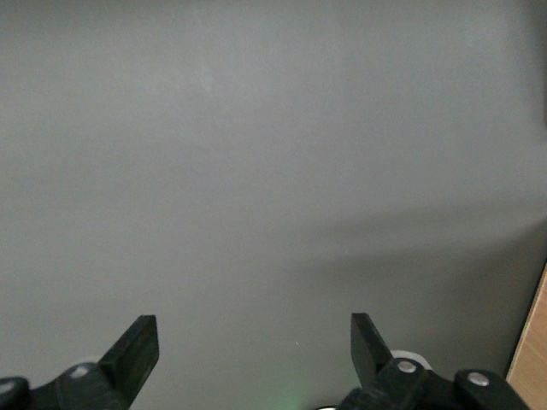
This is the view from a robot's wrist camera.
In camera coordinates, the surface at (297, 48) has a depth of 0.505m.
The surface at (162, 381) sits 0.658m from the camera.
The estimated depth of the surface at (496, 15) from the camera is 0.481m.
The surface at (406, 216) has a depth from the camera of 0.555m.
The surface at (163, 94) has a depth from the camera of 0.528m.
